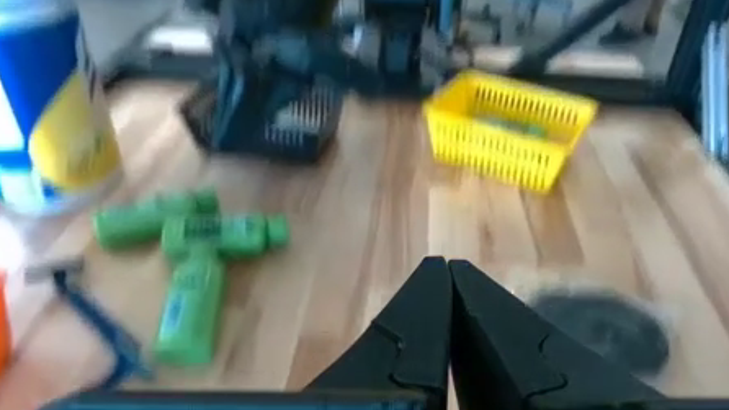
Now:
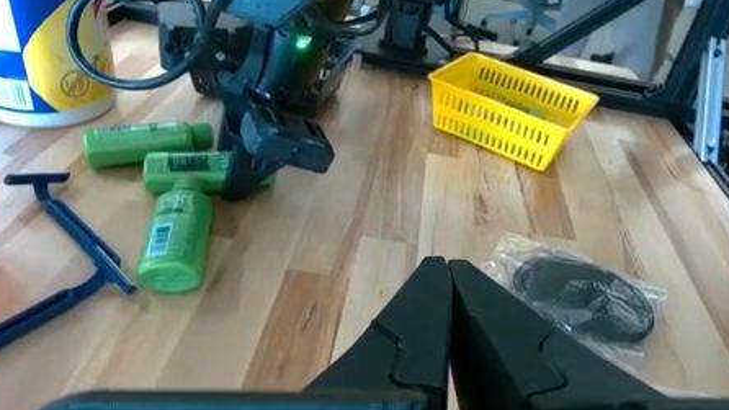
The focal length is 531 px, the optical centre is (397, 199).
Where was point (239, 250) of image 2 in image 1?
[252, 320]
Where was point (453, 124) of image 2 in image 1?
[453, 154]
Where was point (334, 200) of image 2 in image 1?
[341, 251]
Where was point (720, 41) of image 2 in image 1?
[720, 25]
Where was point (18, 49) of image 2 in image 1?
[23, 145]
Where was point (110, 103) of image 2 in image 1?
[118, 174]
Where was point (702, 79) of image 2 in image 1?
[704, 68]
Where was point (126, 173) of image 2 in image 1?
[140, 251]
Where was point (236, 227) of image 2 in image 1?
[247, 295]
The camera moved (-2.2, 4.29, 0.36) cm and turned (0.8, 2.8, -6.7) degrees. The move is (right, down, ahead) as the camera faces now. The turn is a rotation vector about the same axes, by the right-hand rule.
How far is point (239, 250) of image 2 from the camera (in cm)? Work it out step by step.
Match in image 1: (252, 320)
Lens distortion: small
With the camera's turn undone = (252, 320) rotated by (-0.8, -2.8, 6.7) degrees = (209, 310)
Disparity in y = 310 − 250 = 60 px
Pixels from centre = 310 − 199 = 111 px
Depth = (focal length × move down − pixels from centre × move ahead) / disparity = (531 × 4.29 − 111 × 0.36) / 60 = (2277.99 − 39.96) / 60 = 2238.03 / 60 = 37.3 cm
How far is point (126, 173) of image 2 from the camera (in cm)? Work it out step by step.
Match in image 1: (140, 251)
Lens distortion: small
With the camera's turn undone = (140, 251) rotated by (-0.8, -2.8, 6.7) degrees = (102, 227)
Disparity in y = 227 − 173 = 54 px
Pixels from centre = 227 − 199 = 28 px
Depth = (focal length × move down − pixels from centre × move ahead) / disparity = (531 × 4.29 − 28 × 0.36) / 54 = (2277.99 − 10.08) / 54 = 2267.91 / 54 = 42.0 cm
